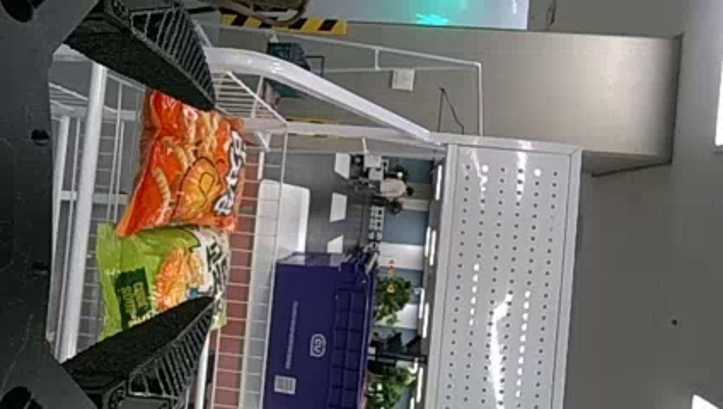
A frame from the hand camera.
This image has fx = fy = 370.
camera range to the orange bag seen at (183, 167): 36.6 cm
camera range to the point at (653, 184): 214.9 cm
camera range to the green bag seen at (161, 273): 36.7 cm
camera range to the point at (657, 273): 206.4 cm
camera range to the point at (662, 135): 202.5 cm
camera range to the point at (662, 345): 197.3 cm
